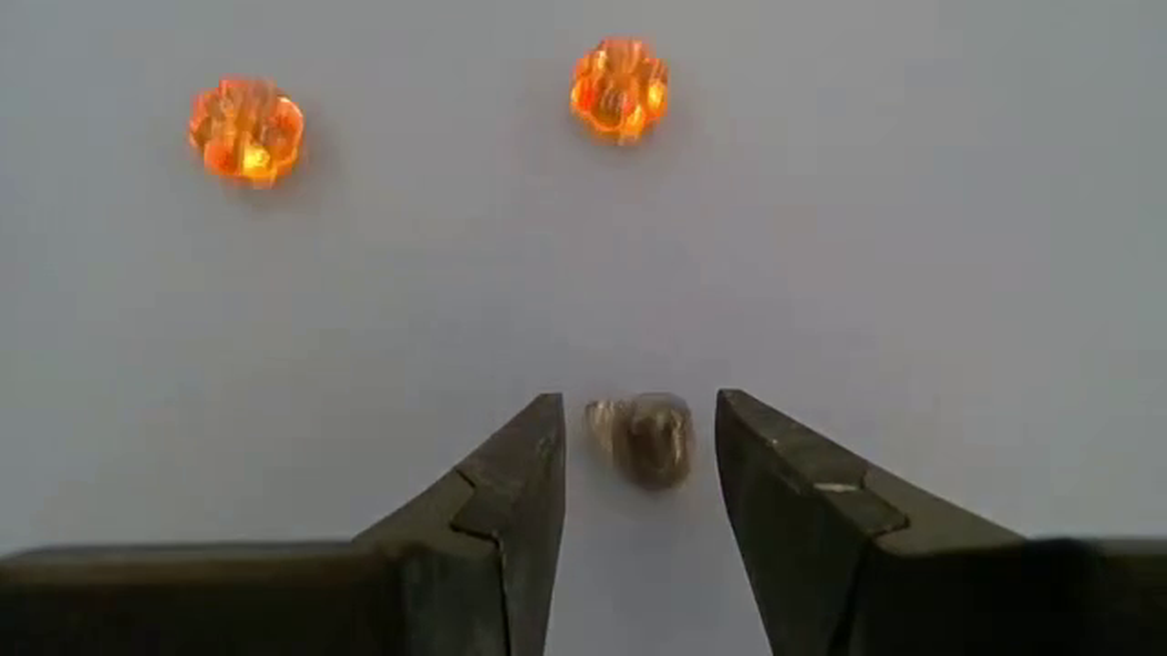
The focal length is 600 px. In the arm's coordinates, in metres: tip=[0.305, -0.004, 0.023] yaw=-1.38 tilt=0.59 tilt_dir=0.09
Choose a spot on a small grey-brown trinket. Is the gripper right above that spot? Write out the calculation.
Small grey-brown trinket: pixel (642, 438)
Spot straight below the gripper: (626, 429)
Error right in the picture ≈ 0.003 m
Error up in the picture ≈ -0.002 m
Picture right, in the arm's axes = (cos(yaw), sin(yaw)) = (cos(-1.38), sin(-1.38)) = (0.190, -0.982)
Picture up, in the arm's axes = (-sin(yaw), cos(yaw)) = (0.982, 0.190)
Move = error right * picture right + error up * picture up = 0.003 * (0.190, -0.982) + (-0.002) * (0.982, 0.190) = (-0.001, -0.003) m
Goal = tip + move = (0.305, -0.004) + (-0.001, -0.003) = (0.304, -0.007) m
Length of the move = sqrt((-0.001)^2 + (-0.003)^2) = 0.003 m
Lined up (within 0.02 m)? 0.003 < 0.02, so yes
